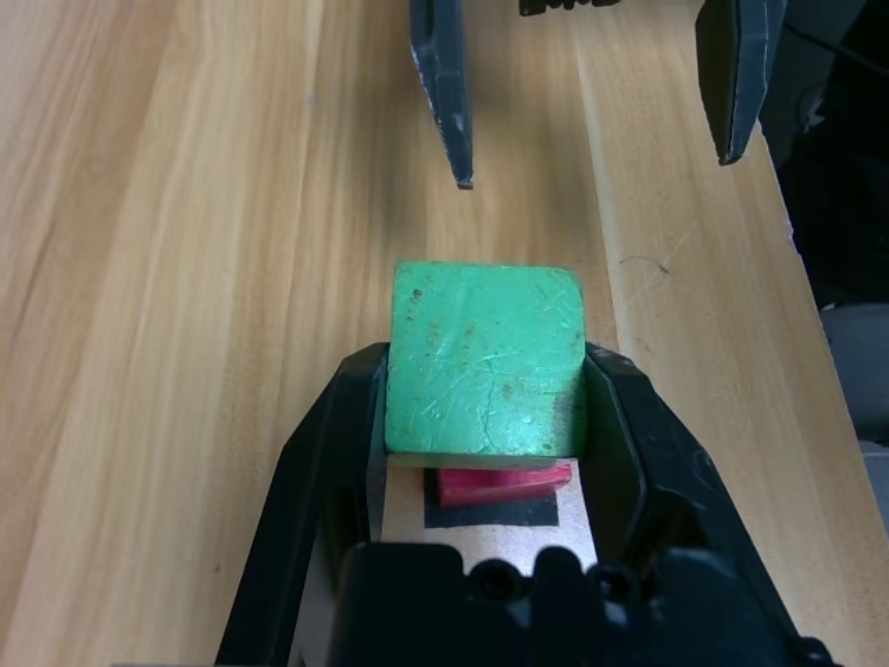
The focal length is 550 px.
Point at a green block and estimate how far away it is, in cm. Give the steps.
Location: (489, 341)
Edge pixels: (390, 363), (581, 369)
Apparent size = sqrt((581 - 390)^2 + (369 - 363)^2) = 191 px
Actual size ≈ 3.8 cm
Distance = focal length * actual size / apparent size = 550 * 3.8 / 191 = 10.9 cm
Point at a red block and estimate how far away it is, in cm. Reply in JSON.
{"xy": [461, 487], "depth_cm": 17.7}
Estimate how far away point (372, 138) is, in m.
0.276
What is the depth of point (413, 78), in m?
0.294
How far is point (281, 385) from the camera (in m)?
0.223
